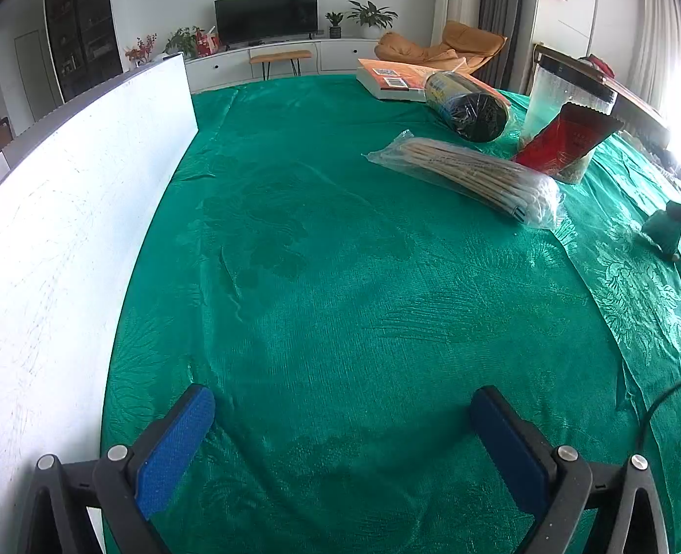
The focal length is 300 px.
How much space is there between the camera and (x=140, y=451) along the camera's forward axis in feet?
0.197

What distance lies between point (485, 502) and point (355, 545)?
2.00 inches

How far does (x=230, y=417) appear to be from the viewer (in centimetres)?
10.3

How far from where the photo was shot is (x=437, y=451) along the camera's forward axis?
9.5cm

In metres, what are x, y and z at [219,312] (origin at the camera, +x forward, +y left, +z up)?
(0.136, 0.058, -0.016)

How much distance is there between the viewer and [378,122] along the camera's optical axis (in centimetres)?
28.4

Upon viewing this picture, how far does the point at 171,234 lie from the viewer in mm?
174

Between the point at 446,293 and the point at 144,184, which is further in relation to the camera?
the point at 144,184

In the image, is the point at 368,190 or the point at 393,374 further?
the point at 368,190

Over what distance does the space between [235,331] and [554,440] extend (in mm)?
152

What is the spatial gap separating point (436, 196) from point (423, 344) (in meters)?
0.116

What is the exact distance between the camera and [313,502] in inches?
3.28

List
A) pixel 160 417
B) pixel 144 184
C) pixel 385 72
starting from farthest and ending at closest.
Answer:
1. pixel 385 72
2. pixel 144 184
3. pixel 160 417

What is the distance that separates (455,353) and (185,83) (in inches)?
13.41

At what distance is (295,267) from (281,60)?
2.656m

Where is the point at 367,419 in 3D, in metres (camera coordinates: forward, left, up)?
(0.104, -0.010, -0.053)

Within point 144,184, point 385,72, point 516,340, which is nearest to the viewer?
point 516,340

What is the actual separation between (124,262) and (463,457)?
19.7 cm

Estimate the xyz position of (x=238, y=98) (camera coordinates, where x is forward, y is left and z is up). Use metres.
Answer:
(0.369, 0.147, 0.264)

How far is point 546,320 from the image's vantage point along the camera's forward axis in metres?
0.133

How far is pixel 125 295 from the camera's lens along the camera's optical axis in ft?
0.467

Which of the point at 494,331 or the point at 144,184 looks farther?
the point at 144,184

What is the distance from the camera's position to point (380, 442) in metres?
0.098
